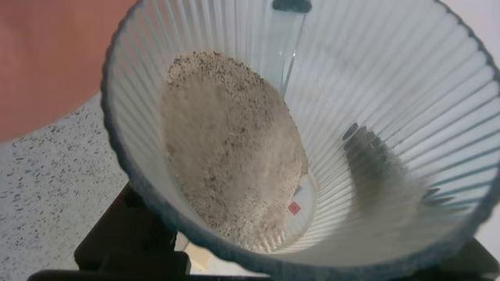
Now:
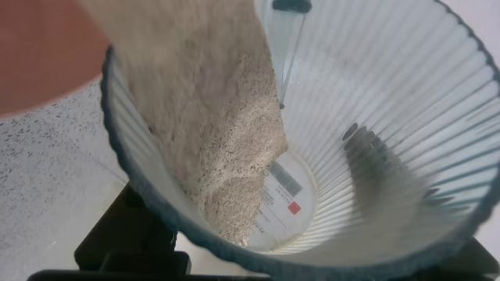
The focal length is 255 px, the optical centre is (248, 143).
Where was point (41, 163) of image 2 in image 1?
[89, 201]
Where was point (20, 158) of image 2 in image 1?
[68, 197]
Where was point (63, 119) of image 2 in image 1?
[101, 154]
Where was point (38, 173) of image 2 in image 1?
[89, 211]
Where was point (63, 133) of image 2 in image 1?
[105, 169]
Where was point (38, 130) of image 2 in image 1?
[79, 169]
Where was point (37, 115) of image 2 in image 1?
[75, 154]
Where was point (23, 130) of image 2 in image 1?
[65, 170]
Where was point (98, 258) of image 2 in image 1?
on the gripper
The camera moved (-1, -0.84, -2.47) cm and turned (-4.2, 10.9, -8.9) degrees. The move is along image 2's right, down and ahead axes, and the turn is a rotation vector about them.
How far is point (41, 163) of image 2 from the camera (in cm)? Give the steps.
Match in image 1: (89, 201)
Lens distortion: small
Without the rotation = (89, 201) rotated by (4.2, -10.9, 8.9) degrees = (7, 156)
Shift in x = 7 − 41 = -34 px
Pixels from centre = 7 − 248 = -241 px
Depth = (focal length × move right − pixels from centre × move ahead) / shift = (255 × (-1) − (-241) × (-2.47)) / (-34) = (-255 − 595.27) / (-34) = -850.27 / (-34) = 25.0 cm
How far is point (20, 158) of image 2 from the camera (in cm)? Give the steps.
Match in image 1: (68, 197)
Lens distortion: small
Without the rotation = (68, 197) rotated by (4.2, -10.9, 8.9) degrees = (-21, 148)
Shift in x = -21 − 20 = -41 px
Pixels from centre = -21 − 248 = -269 px
Depth = (focal length × move right − pixels from centre × move ahead) / shift = (255 × (-1) − (-269) × (-2.47)) / (-41) = (-255 − 664.43) / (-41) = -919.43 / (-41) = 22.4 cm
